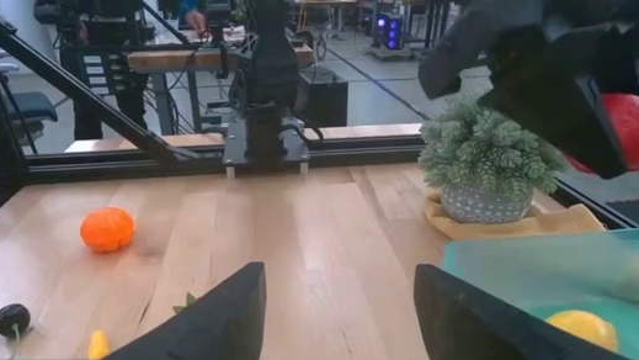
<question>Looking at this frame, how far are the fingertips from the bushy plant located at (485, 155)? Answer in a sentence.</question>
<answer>From the end effector fingertips to the bushy plant located at (485, 155) it is 32.7 centimetres.</answer>
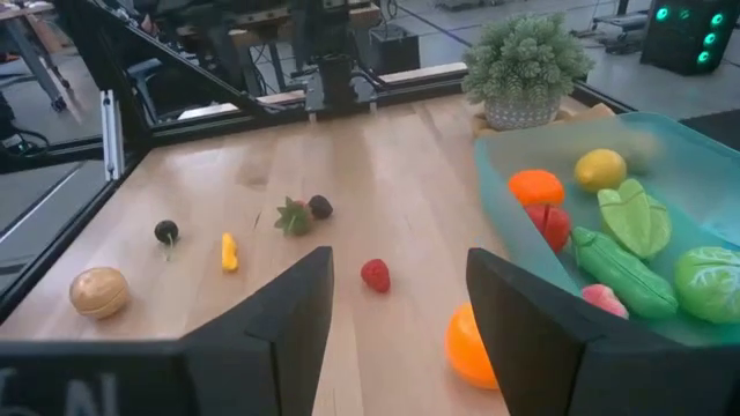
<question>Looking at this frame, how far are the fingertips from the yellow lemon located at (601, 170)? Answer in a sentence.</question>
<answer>From the end effector fingertips to the yellow lemon located at (601, 170) it is 33.2 centimetres.</answer>
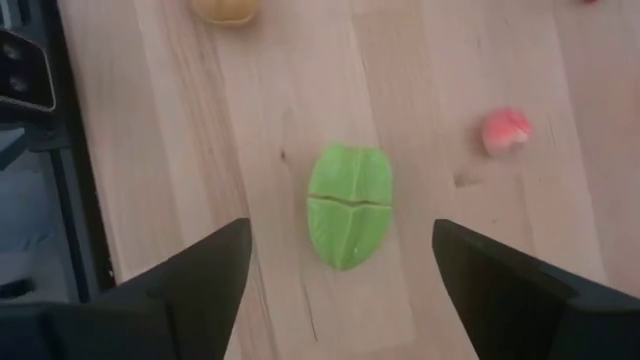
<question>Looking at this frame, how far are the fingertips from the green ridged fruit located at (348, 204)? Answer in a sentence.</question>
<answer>From the end effector fingertips to the green ridged fruit located at (348, 204) it is 6.9 centimetres.</answer>
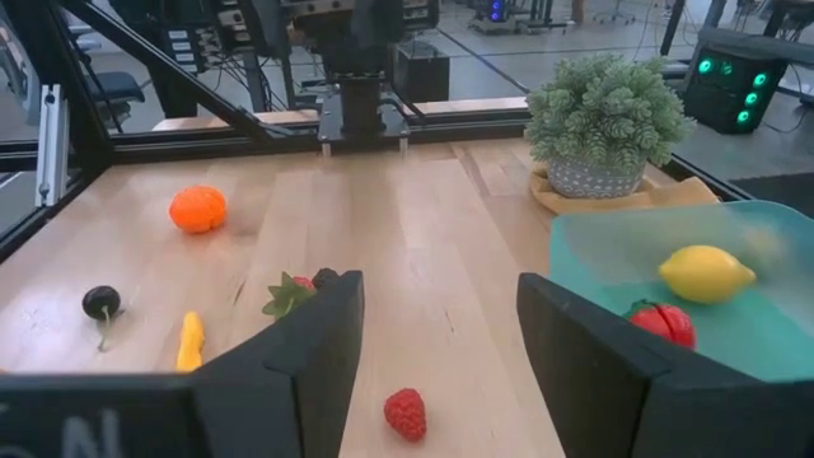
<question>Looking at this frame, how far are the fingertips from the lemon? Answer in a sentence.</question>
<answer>From the end effector fingertips to the lemon it is 27.7 centimetres.</answer>
